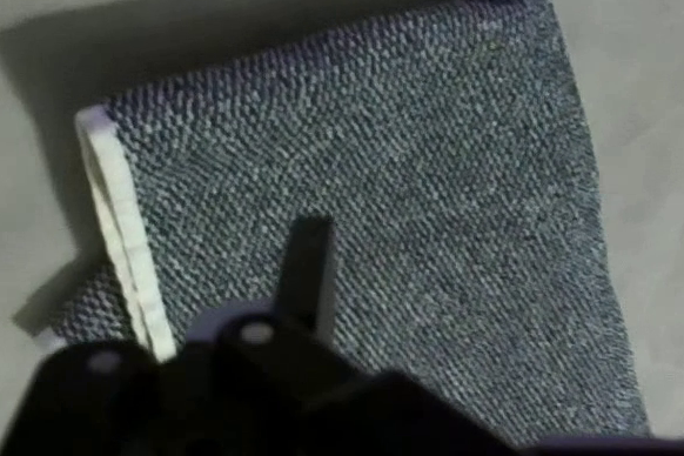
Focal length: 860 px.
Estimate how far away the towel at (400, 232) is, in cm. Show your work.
True span ~ 21.3 cm
Edges: (72, 299), (599, 193)
Apparent span = sqrt((599 - 72)**2 + (299 - 193)**2) = 538 px
Depth = focal length * true span / apparent span = 860 * 21.3 / 538 = 34.0 cm
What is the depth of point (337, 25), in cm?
33.0
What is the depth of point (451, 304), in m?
0.35
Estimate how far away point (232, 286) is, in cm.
30.6
